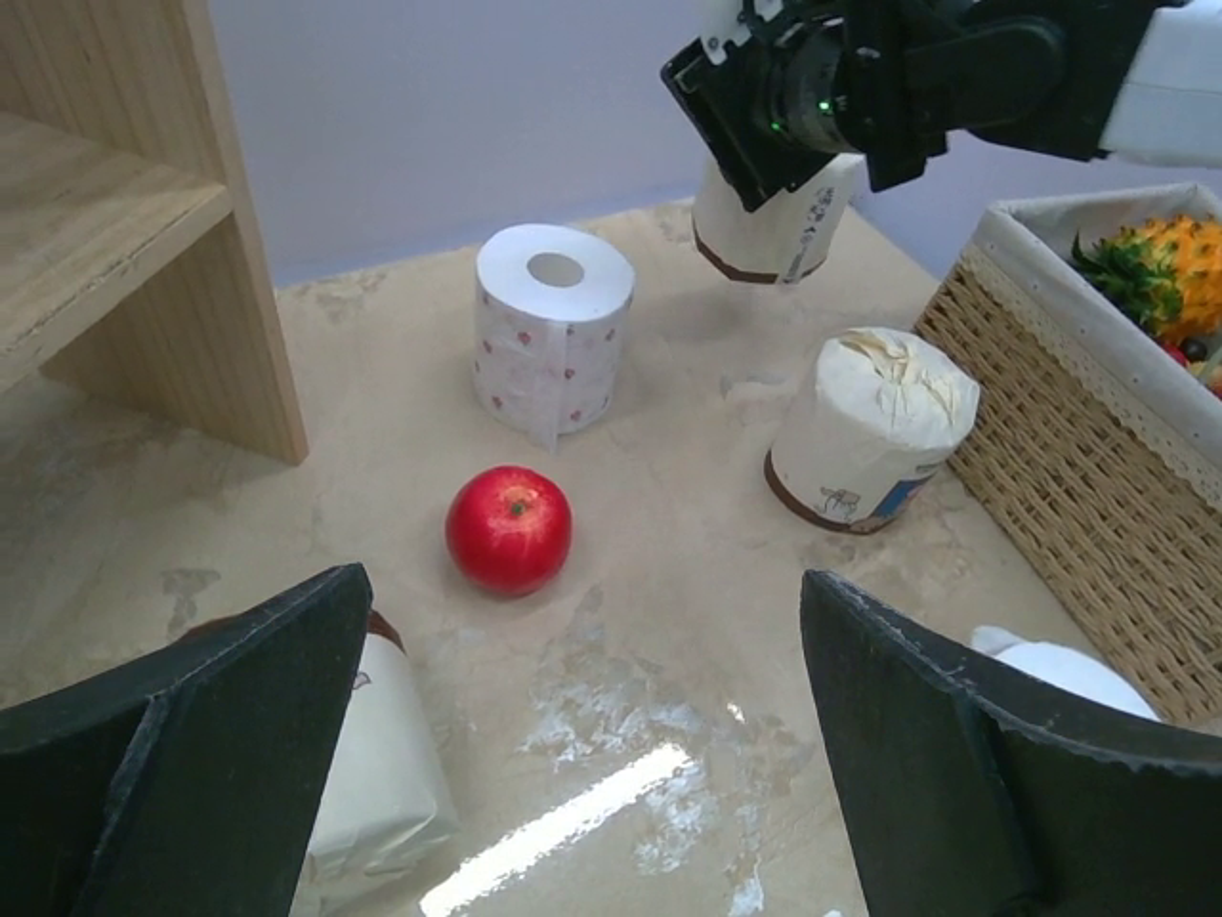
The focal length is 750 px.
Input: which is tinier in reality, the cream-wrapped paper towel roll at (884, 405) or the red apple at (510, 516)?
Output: red apple
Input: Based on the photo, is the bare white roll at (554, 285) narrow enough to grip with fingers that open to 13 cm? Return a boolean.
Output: True
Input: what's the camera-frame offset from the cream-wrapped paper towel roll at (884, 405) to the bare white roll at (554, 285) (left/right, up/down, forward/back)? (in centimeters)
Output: 21.5 left, then 8.8 up, then 5.0 forward
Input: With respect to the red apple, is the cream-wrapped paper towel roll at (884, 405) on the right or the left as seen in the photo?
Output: right
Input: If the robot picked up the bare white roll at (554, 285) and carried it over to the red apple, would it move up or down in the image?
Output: down
